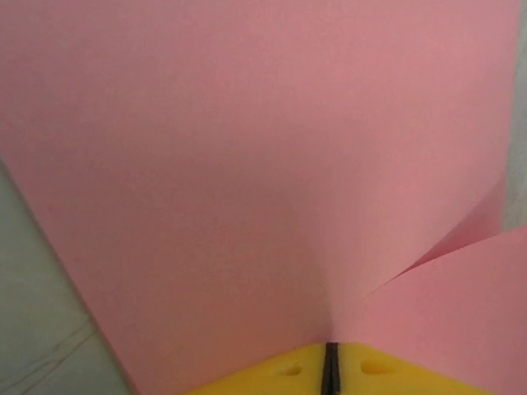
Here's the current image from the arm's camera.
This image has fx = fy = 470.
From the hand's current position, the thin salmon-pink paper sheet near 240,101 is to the left.
